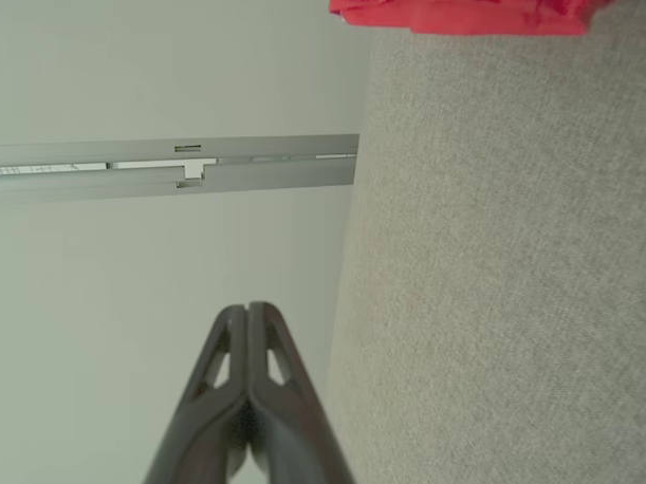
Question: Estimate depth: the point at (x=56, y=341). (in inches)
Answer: 22.9 in.

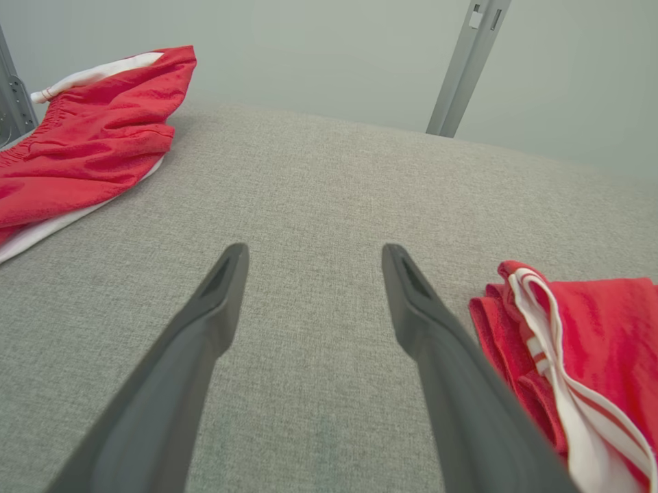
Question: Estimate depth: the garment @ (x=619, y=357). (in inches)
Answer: 6.8 in.

